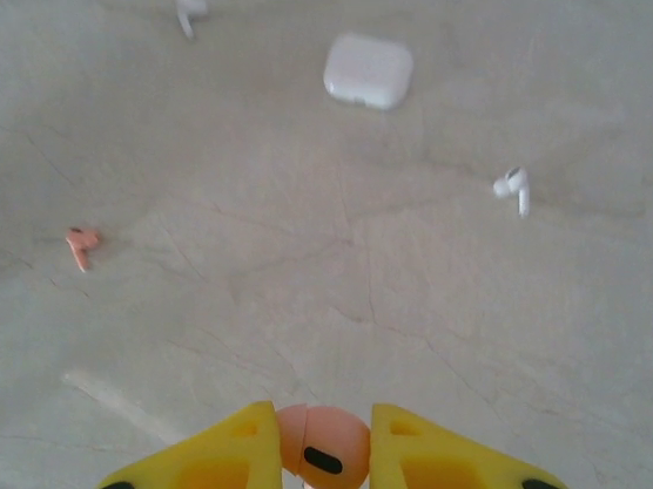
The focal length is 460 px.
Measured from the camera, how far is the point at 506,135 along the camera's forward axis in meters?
0.330

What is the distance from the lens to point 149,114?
0.346 meters

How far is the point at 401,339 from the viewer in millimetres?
316

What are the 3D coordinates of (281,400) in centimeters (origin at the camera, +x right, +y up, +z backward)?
(-3.1, -10.8, -31.4)

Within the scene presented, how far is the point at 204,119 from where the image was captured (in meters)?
0.343

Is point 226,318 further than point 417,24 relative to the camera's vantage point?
No

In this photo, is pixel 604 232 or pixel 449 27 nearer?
pixel 604 232

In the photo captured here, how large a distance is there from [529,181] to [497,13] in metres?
0.127

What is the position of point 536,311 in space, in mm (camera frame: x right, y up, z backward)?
(142, -46, -314)

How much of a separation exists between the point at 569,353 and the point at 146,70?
36.6cm

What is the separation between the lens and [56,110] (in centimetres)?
35.1

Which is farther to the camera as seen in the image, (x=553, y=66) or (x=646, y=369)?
(x=553, y=66)

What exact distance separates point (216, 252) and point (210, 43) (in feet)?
0.524

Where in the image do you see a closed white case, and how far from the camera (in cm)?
[368, 69], 32.2 cm

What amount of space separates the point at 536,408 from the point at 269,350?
184 mm

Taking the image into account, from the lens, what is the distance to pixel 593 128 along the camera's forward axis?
1.075 feet

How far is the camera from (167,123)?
0.345m

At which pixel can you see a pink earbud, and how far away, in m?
[325, 447], 0.081 m

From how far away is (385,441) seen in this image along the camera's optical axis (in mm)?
74
